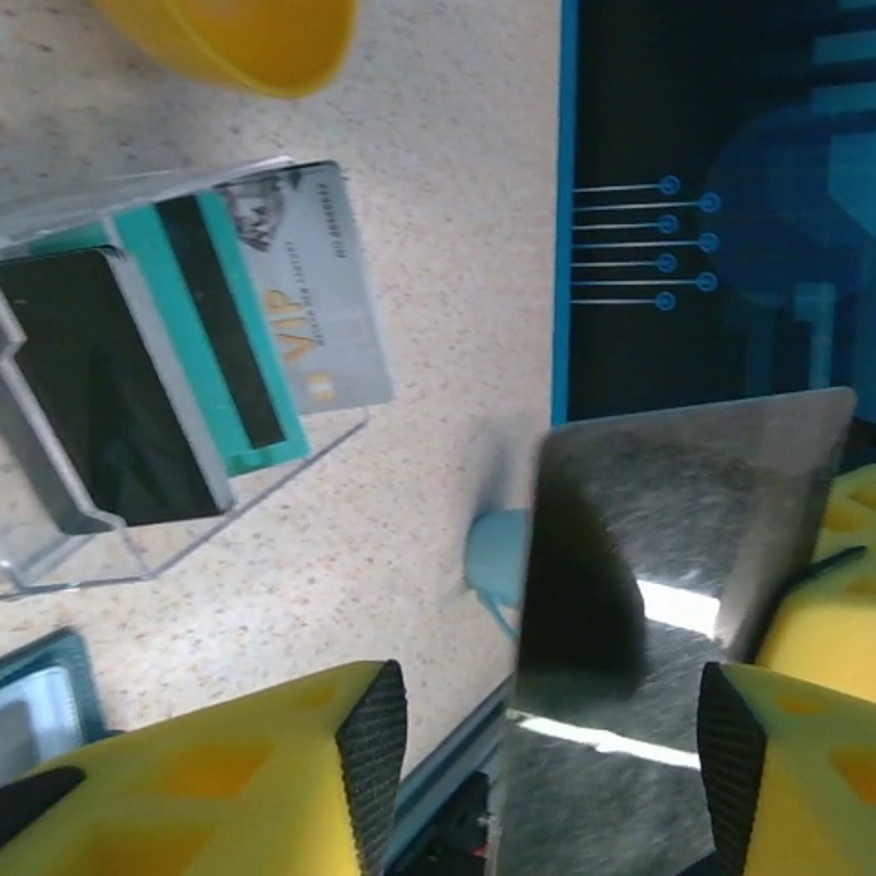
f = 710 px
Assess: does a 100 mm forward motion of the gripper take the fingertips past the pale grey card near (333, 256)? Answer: no
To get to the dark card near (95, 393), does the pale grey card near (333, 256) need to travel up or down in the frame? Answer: down
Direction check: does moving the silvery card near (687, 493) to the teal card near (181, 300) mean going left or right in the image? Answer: left
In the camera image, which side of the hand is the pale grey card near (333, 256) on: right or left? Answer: left
